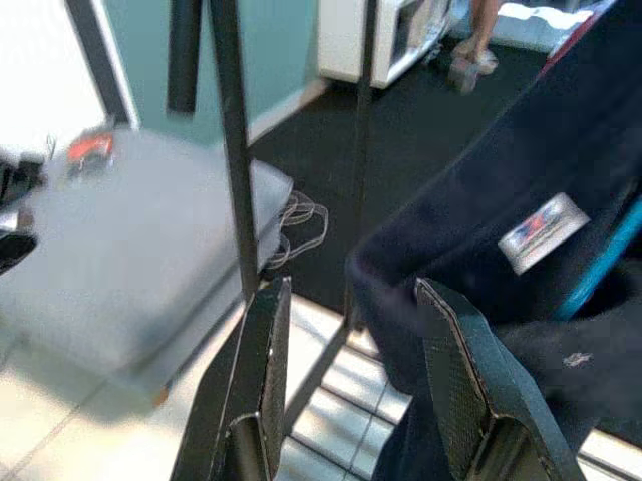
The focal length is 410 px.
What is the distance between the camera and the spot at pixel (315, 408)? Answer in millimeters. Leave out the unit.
878
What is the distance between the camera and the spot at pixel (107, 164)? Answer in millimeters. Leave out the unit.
906
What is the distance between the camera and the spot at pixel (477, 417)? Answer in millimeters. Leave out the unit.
70
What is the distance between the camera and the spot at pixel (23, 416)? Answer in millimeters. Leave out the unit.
870
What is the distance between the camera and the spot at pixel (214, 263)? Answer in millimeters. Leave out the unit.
735
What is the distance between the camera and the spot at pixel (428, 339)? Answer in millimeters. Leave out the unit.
102
